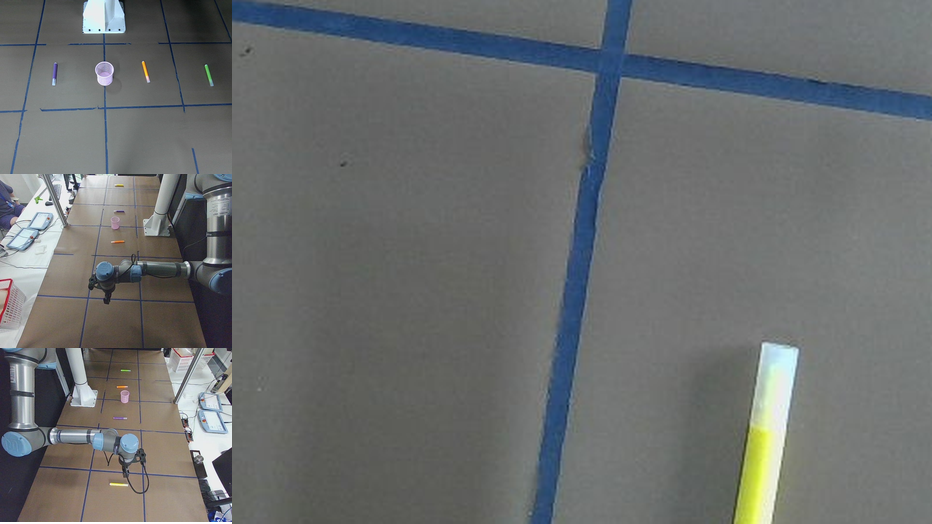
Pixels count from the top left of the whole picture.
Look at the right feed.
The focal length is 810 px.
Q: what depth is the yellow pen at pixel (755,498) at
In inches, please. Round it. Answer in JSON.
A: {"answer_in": 14}
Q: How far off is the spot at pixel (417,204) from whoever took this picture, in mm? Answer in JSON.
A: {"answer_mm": 359}
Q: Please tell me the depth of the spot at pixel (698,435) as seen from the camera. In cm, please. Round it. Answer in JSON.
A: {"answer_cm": 36}
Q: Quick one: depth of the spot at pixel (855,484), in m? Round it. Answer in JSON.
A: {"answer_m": 0.35}
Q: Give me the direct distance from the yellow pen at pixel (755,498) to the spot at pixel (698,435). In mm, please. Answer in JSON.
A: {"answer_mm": 36}
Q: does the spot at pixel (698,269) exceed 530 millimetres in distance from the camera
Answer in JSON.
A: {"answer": false}
